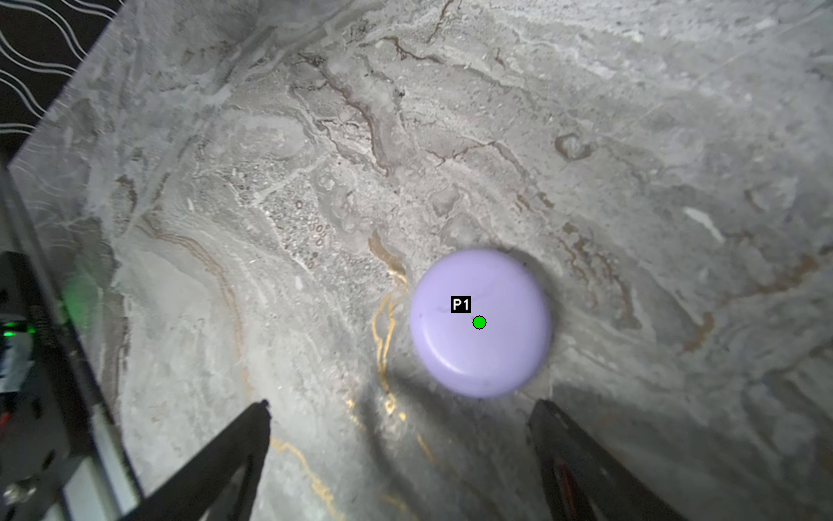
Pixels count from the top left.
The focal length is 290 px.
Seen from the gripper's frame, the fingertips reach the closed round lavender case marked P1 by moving 1.1 inches right, 0.9 inches up and 0.6 inches forward.
